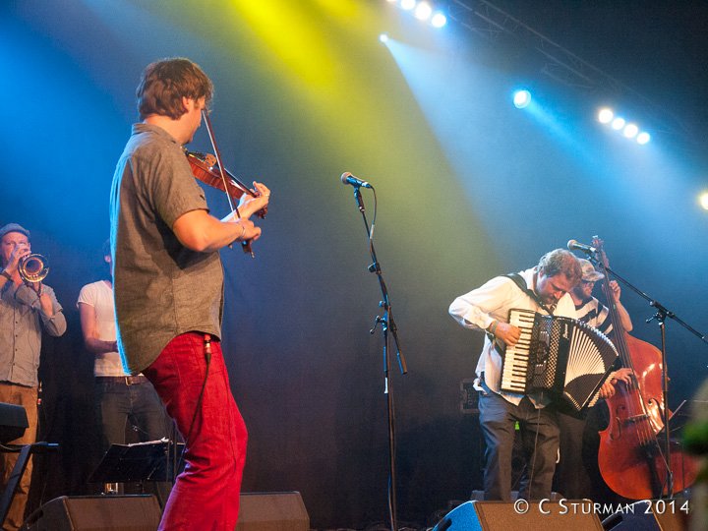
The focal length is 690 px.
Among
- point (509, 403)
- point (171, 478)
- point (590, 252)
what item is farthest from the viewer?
point (590, 252)

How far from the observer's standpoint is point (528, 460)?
526cm

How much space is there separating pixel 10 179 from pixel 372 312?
126 inches

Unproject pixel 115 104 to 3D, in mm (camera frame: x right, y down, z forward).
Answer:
(-1900, -1281, 5520)

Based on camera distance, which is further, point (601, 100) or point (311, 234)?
point (601, 100)

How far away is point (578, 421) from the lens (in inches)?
220

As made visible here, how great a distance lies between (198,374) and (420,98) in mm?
5321

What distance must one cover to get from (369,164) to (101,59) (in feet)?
8.33

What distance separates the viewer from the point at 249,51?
6.09 metres

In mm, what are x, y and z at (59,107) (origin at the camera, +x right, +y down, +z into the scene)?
(-2276, -1220, 5352)

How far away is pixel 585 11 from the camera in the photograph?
704cm

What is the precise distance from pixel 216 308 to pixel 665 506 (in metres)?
2.30

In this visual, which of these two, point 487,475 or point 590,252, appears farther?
point 590,252

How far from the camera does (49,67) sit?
17.6ft

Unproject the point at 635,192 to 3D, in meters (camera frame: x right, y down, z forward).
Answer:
(3.43, -0.89, 8.44)

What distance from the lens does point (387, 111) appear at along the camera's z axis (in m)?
6.89

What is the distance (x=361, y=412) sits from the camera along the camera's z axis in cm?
622

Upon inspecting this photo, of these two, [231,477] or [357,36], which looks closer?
[231,477]

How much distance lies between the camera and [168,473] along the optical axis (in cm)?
409

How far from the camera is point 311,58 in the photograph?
21.2 feet

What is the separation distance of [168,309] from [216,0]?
435cm

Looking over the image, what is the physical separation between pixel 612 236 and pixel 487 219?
5.63ft

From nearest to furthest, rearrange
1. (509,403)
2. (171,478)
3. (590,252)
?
(171,478) < (509,403) < (590,252)
